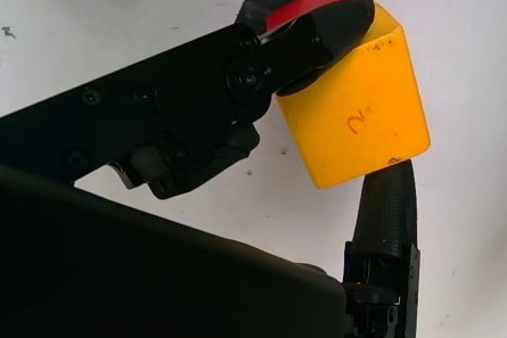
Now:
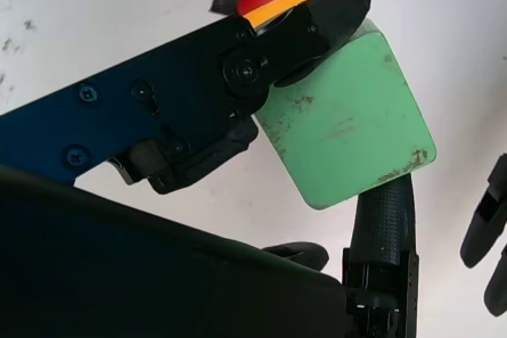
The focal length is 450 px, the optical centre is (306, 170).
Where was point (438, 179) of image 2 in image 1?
[498, 244]
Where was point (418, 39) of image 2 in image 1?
[496, 78]
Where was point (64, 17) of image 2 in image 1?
[51, 24]
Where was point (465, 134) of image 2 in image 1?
out of view
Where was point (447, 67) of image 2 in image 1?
out of view
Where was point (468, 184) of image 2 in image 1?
out of view
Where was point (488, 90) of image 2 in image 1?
out of view
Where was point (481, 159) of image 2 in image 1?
out of view
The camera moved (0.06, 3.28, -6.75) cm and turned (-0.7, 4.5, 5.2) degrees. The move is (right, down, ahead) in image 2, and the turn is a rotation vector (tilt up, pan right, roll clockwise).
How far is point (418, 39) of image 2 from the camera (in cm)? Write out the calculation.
In image 1: (496, 78)
Lens distortion: small
With the camera's turn undone = (496, 78) rotated by (0.7, -4.5, -5.2) degrees = (447, 60)
Parallax in x = 447 - 418 = 29 px
Pixels from centre = 447 - 306 = 141 px
Depth = (focal length * move right - pixels from centre * move ahead) / parallax = (450 * 0.06 - 141 * (-6.75)) / 29 = (27 - (-951.75)) / 29 = 978.75 / 29 = 33.8 cm
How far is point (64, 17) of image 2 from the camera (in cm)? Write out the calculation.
In image 1: (51, 24)
Lens distortion: small
With the camera's turn undone = (51, 24) rotated by (0.7, -4.5, -5.2) degrees = (-12, 37)
Parallax in x = -12 - 64 = -76 px
Pixels from centre = -12 - 306 = -318 px
Depth = (focal length * move right - pixels from centre * move ahead) / parallax = (450 * 0.06 - (-318) * (-6.75)) / (-76) = (27 - 2146.5) / (-76) = -2119.5 / (-76) = 27.9 cm
